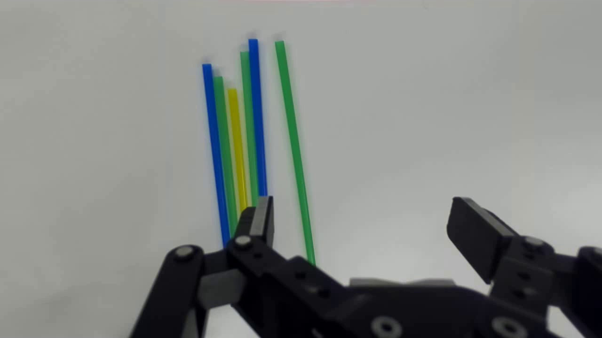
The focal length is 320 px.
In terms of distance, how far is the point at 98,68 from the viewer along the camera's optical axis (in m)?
0.282

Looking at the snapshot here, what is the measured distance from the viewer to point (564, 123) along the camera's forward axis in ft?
0.983

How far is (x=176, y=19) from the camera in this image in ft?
0.890

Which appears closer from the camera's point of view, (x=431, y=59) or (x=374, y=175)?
(x=431, y=59)

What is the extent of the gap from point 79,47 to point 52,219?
6.74 inches

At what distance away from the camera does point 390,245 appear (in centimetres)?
33.4

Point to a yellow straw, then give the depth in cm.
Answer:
[236, 136], 29.9 cm

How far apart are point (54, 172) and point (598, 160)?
20.55 inches

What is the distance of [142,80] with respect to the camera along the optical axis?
0.285 m

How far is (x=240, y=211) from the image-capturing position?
320mm

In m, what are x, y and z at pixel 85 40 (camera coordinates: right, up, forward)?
(-0.180, 0.110, 0.275)

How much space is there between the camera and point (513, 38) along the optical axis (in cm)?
27.8

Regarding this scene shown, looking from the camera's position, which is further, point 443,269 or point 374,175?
point 443,269

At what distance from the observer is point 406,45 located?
0.279m

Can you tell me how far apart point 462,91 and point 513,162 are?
8.9 cm

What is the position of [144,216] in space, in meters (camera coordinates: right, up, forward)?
(-0.152, -0.048, 0.322)

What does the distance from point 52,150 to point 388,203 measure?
12.77 inches
